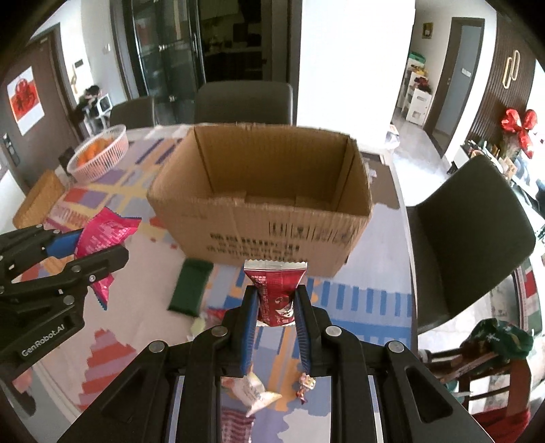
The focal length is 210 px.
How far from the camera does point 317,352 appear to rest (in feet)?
0.22

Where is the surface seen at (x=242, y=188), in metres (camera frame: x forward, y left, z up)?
(0.368, 0.060, 0.083)

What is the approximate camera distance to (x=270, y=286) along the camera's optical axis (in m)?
0.11

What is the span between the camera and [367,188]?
0.19m

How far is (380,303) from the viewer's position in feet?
0.90

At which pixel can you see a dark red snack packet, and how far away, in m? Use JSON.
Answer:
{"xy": [276, 290], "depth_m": 0.111}

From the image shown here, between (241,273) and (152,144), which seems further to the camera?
(152,144)

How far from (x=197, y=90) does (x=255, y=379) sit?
1773mm

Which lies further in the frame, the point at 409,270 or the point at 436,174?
the point at 436,174

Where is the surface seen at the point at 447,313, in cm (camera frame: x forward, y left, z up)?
(44.7, -52.6, -24.0)

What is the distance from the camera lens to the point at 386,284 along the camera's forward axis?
29.1 cm

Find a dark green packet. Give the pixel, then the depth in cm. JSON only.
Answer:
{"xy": [189, 286], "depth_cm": 28.1}

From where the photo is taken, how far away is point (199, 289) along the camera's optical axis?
11.02 inches

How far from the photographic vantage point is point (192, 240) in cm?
25.4

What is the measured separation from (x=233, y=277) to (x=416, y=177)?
2029 mm

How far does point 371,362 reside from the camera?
0.200 feet

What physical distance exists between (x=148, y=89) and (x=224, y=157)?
1904 millimetres

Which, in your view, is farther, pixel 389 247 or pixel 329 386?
pixel 389 247

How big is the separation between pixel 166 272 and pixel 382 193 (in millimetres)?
446
